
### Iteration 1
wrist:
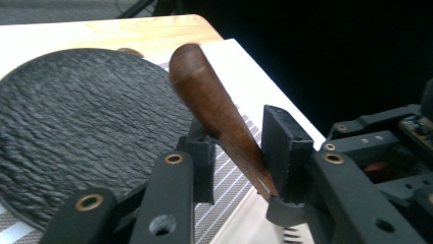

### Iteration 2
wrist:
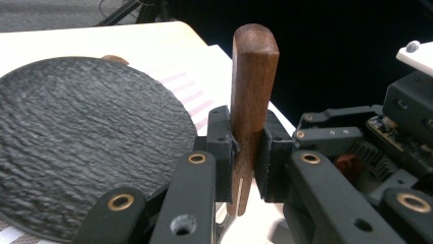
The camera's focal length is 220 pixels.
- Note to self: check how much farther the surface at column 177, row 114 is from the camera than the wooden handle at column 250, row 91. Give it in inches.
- Around 8.6 inches deeper.
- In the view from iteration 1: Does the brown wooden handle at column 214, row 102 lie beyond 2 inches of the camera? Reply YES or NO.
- YES
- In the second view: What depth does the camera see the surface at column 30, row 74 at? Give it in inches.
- Roughly 8.6 inches.
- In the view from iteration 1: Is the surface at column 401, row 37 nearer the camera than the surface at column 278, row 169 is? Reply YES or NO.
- NO
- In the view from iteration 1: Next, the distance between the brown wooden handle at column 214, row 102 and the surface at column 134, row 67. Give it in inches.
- approx 8.9 inches
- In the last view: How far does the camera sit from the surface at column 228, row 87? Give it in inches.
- It's roughly 17.1 inches from the lens.
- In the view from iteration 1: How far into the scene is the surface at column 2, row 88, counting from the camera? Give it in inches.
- Its depth is about 7.2 inches.
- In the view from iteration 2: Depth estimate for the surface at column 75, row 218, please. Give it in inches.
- 6.9 inches or so.
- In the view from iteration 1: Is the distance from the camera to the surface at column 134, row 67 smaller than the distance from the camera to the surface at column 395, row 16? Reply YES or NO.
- YES
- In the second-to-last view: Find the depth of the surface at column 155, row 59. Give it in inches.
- The depth is 13.1 inches.
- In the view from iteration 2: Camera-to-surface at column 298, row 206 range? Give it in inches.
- Depth: 2.9 inches.
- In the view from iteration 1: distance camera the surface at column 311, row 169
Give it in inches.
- 3.0 inches.
